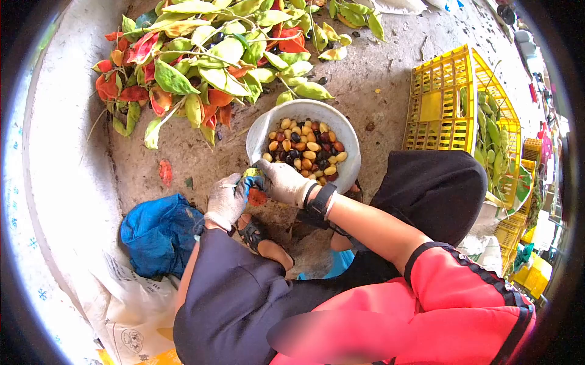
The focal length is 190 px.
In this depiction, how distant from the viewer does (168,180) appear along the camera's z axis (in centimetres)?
51.3

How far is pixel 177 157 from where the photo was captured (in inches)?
19.74

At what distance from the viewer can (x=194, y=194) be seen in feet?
1.770

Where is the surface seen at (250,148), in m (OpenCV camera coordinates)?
(-0.093, -0.078, 0.445)

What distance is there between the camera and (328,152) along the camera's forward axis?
0.504 m

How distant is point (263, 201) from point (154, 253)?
421 millimetres

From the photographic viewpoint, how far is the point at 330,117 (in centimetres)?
47.4

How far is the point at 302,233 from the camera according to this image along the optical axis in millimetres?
575

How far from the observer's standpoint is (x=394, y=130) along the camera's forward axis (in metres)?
0.547

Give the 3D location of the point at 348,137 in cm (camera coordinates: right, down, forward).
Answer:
(15.7, -11.3, 46.3)

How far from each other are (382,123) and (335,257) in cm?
47.6

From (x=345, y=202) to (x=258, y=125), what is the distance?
0.271 m

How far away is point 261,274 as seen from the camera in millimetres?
259

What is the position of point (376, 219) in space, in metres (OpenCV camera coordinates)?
(0.152, 0.069, 0.295)

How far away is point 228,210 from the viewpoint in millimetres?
328

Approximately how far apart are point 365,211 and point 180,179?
1.710 ft
